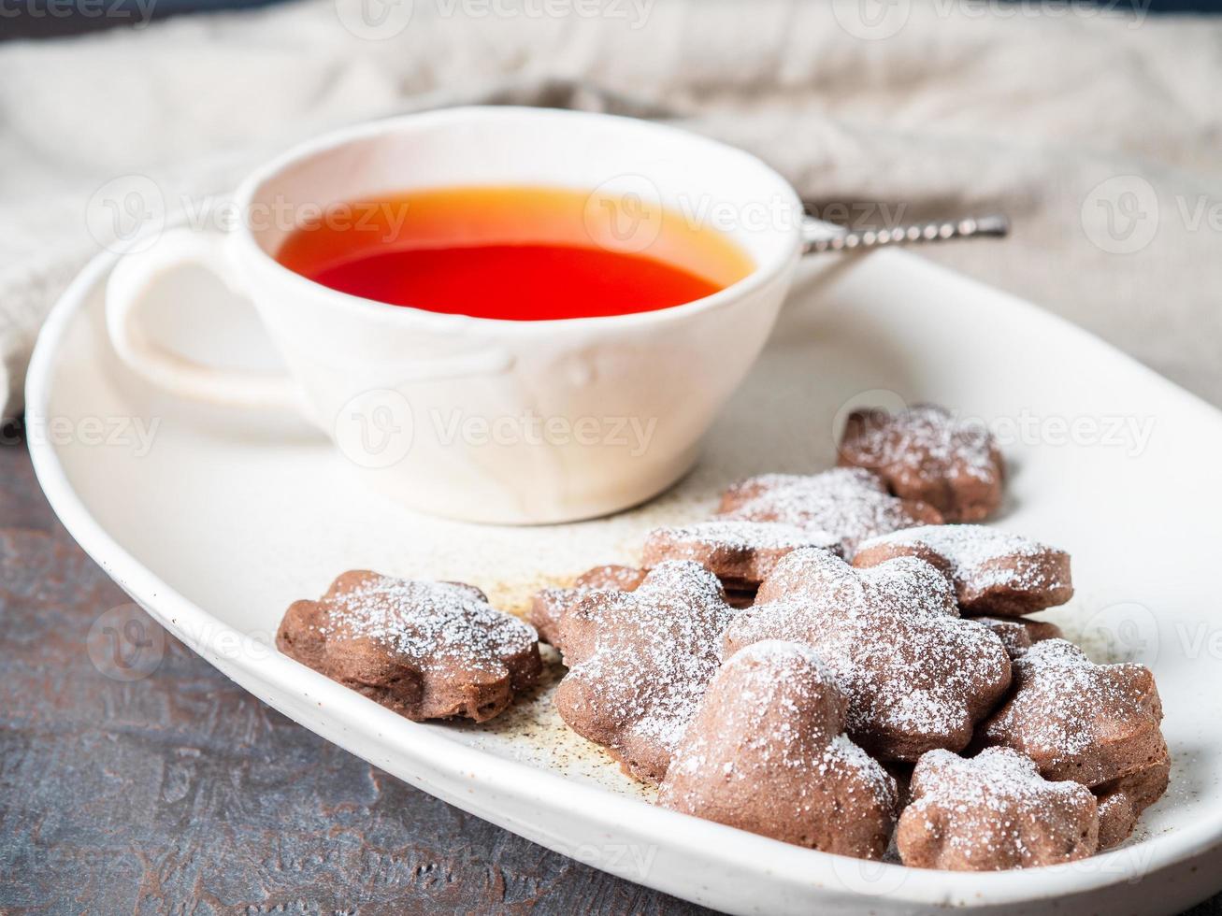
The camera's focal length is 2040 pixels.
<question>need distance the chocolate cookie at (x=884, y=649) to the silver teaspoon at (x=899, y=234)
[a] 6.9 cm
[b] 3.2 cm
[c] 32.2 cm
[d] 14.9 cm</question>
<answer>[d]</answer>
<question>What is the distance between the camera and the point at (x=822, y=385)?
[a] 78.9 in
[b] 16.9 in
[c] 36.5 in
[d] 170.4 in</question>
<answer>[b]</answer>
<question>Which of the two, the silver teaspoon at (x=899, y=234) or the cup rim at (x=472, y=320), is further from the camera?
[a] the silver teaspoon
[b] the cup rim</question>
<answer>[a]</answer>
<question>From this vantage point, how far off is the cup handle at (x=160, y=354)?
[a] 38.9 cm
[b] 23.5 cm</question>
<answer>[a]</answer>
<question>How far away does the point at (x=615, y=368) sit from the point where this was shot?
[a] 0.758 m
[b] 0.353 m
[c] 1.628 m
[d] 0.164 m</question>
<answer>[b]</answer>
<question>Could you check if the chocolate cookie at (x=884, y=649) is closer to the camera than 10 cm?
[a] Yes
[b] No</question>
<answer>[b]</answer>
